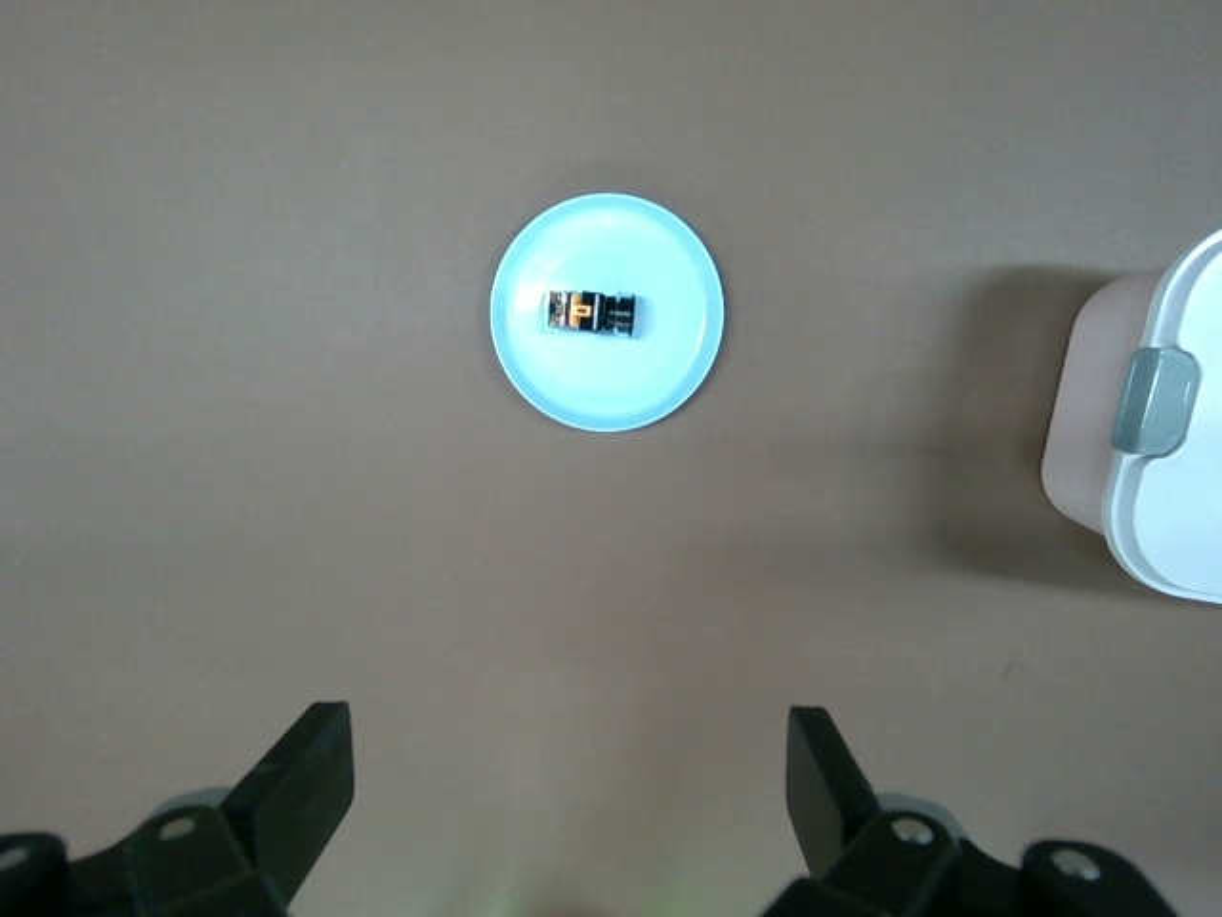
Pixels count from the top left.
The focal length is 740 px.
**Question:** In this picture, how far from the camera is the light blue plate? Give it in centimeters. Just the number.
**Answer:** 58.7

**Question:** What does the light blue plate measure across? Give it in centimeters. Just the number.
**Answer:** 18.4

